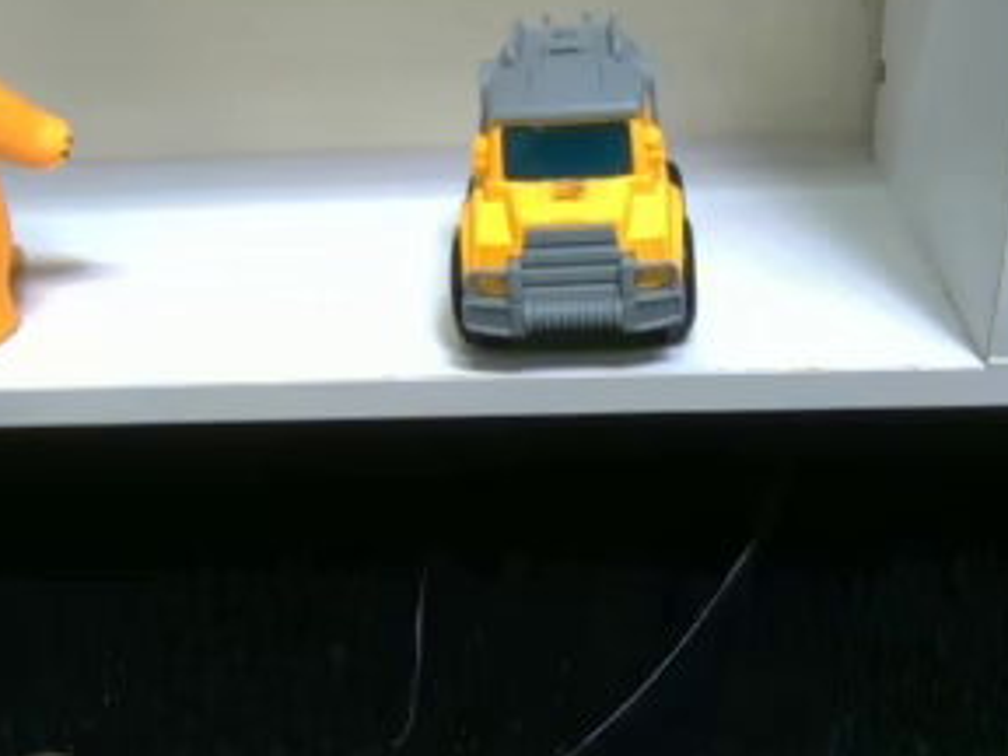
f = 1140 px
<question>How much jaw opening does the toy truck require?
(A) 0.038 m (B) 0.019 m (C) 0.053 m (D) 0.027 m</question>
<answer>C</answer>
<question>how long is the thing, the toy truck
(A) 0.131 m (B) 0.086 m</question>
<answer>B</answer>
